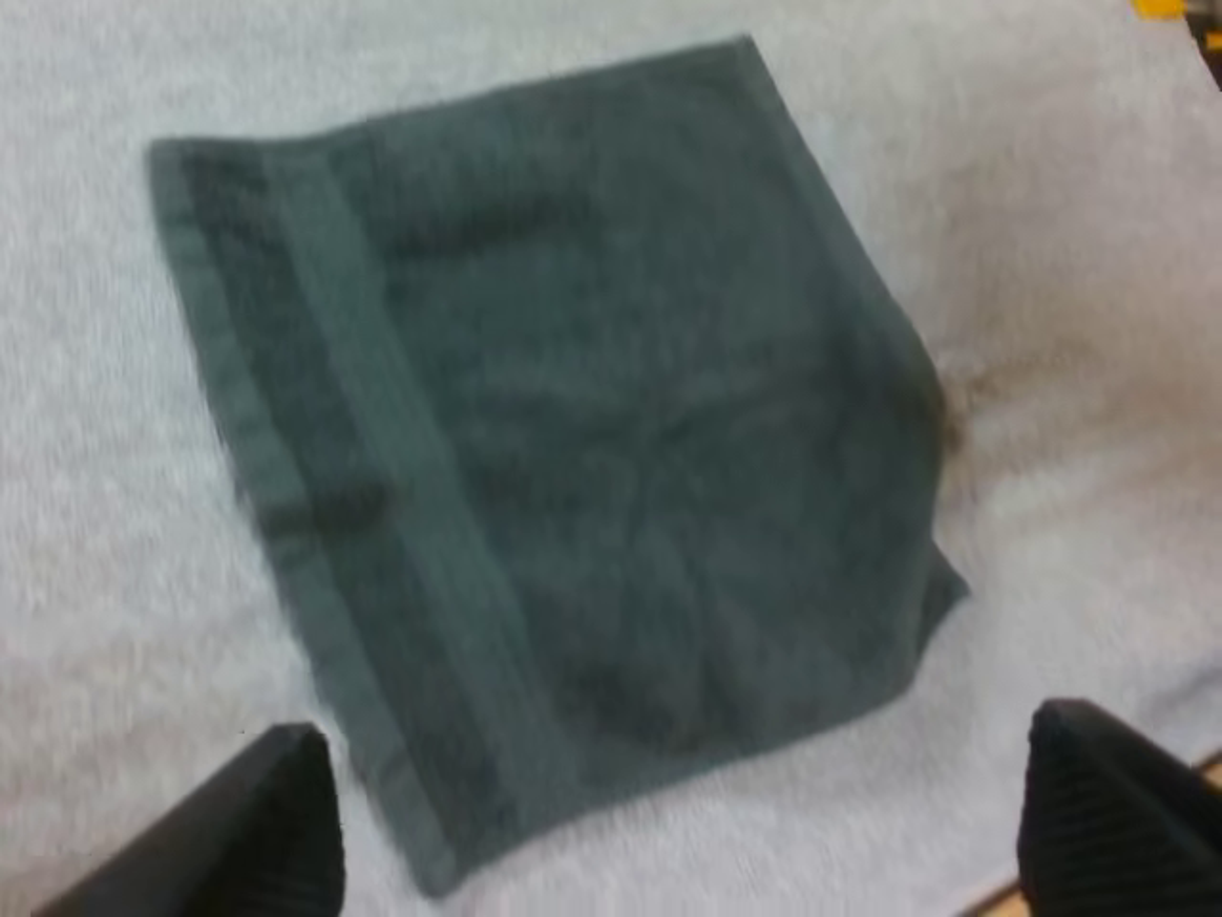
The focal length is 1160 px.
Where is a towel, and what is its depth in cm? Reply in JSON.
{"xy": [569, 381], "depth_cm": 45.5}
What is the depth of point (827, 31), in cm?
55.7
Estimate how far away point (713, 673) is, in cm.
44.5
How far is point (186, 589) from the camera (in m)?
0.386
